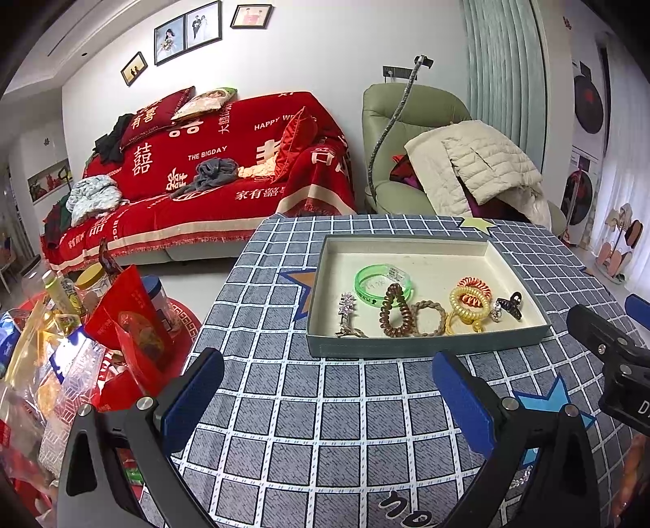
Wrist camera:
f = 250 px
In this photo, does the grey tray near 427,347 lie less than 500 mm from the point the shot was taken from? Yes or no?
yes
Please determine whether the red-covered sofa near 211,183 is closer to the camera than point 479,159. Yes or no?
no
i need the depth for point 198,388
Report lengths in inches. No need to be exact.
3 in
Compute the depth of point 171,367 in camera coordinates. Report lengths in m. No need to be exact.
0.45 m
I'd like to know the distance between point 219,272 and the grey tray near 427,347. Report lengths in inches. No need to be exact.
52 in
